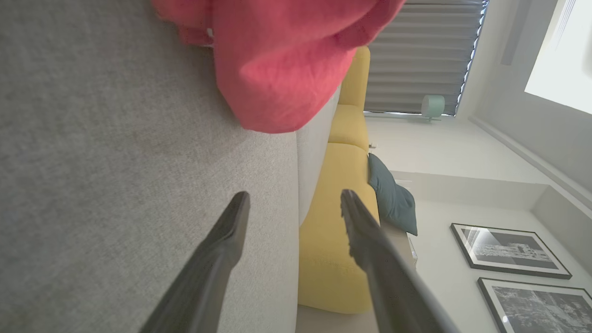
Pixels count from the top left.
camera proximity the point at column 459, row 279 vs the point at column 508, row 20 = the point at column 459, row 279
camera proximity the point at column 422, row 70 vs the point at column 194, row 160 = the point at column 194, row 160
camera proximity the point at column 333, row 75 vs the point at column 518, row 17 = the point at column 333, row 75
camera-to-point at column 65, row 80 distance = 8 cm
